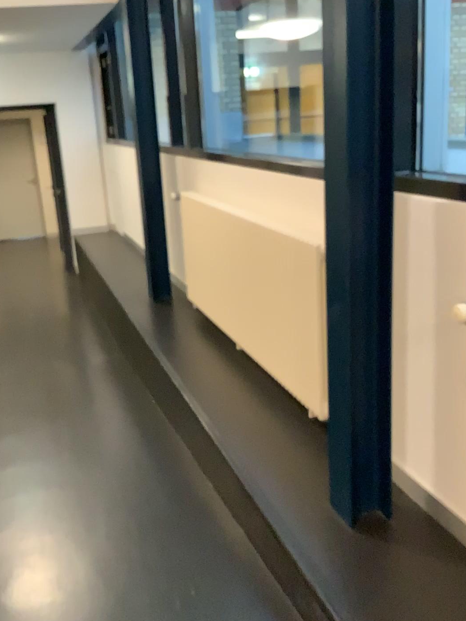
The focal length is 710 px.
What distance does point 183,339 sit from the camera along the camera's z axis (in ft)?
14.4

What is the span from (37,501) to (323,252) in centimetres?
182

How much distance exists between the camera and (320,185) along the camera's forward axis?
284cm

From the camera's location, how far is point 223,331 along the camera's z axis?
4.36m

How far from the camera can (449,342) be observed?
2193 millimetres

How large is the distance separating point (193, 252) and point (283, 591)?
8.81 ft

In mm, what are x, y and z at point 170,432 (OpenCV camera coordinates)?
(-348, 673, 3953)

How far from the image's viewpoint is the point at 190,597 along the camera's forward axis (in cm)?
240

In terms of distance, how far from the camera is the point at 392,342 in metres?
2.47

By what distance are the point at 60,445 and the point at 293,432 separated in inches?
56.7

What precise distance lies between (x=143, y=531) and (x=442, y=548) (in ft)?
3.93

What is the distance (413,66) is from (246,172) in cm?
146

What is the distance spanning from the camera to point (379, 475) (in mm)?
2462

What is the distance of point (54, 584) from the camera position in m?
2.54

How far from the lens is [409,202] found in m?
2.30

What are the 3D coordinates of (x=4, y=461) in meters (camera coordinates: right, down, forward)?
(-1.19, 0.79, 3.68)

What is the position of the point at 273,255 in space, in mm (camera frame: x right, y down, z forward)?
(182, -247, 3238)

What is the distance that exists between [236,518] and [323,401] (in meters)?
0.63
